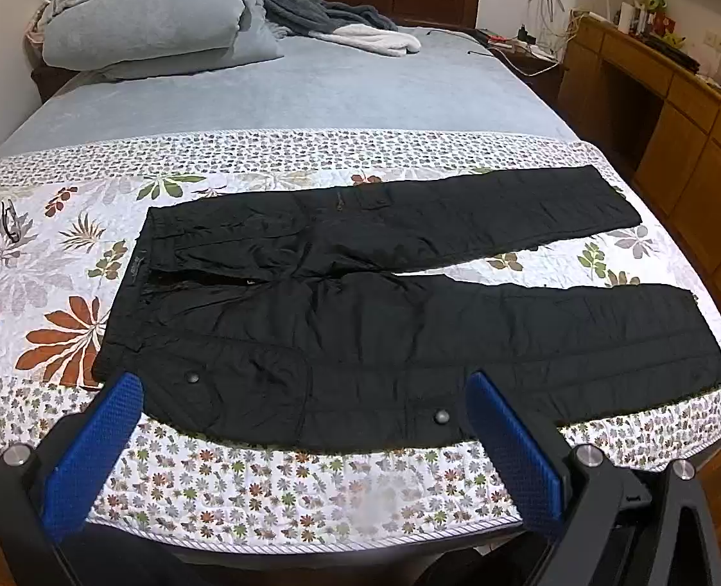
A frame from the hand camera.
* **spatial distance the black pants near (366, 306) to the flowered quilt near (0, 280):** 565 mm
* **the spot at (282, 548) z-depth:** 315 mm
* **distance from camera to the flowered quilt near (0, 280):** 422 mm
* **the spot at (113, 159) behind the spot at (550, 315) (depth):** 182 mm
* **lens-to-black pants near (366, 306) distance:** 483 mm
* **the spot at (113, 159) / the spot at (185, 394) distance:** 598 mm
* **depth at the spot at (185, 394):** 376 mm
